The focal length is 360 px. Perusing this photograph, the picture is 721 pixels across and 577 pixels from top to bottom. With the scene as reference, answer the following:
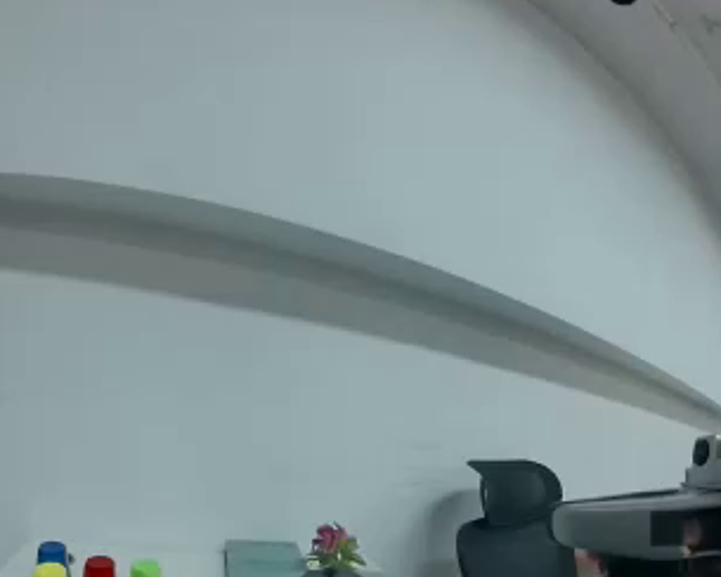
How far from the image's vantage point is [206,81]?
2.398 feet

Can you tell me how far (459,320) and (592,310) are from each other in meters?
0.488

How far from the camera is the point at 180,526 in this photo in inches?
23.42

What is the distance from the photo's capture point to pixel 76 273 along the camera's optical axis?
2.158ft

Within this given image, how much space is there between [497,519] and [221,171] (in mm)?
941

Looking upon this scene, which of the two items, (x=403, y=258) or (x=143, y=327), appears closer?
(x=143, y=327)

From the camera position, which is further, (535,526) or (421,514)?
(421,514)

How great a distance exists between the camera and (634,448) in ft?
4.577

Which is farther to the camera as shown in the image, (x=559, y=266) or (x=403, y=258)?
(x=559, y=266)

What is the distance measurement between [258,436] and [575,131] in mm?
1602

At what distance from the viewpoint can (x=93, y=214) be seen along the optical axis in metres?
0.695

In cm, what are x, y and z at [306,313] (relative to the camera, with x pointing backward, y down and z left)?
(-85.2, 5.6, 12.9)

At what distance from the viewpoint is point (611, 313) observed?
1.177 metres

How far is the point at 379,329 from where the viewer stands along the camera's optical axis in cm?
92.5

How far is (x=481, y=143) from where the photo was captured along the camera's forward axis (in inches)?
41.30

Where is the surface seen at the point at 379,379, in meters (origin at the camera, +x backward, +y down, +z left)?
(-0.890, 0.228, -0.051)

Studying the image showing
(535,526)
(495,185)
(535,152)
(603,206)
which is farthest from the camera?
(603,206)

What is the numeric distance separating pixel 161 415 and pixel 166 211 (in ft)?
1.411

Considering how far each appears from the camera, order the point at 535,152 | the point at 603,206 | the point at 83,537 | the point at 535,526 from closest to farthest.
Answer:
the point at 83,537, the point at 535,526, the point at 535,152, the point at 603,206

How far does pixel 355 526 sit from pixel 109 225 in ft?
3.069

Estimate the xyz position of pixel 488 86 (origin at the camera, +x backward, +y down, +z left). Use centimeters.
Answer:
(-116.0, -67.9, -41.5)

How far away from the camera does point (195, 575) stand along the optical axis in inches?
19.13

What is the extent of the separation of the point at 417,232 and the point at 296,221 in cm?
28.3
